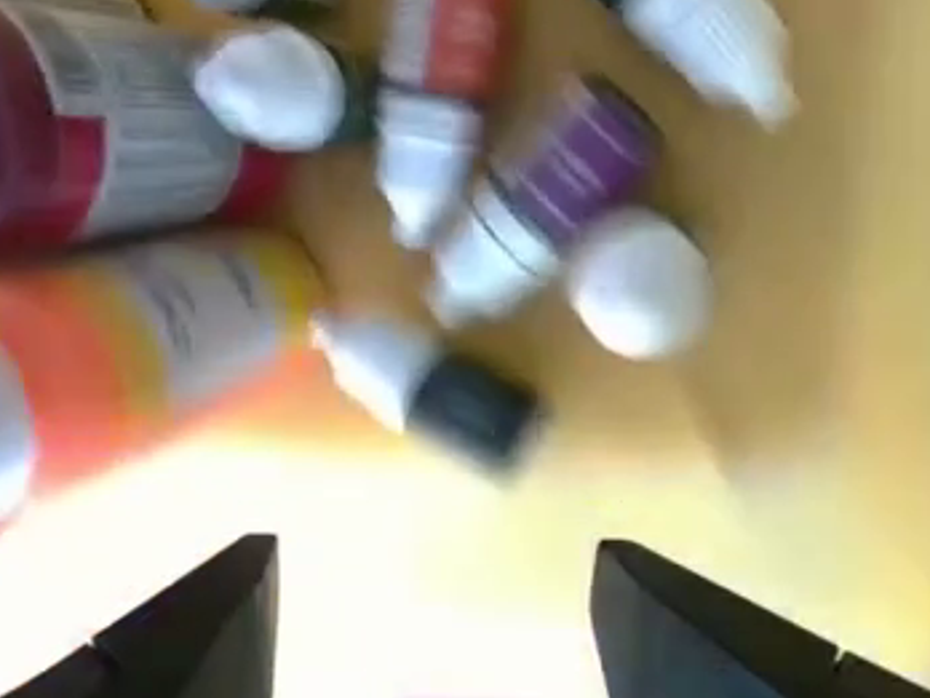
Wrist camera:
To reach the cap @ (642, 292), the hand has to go right.
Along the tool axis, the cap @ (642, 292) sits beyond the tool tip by 46 millimetres.
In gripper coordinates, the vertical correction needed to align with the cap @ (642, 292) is 29 millimetres up.
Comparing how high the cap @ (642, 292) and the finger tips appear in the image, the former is higher.
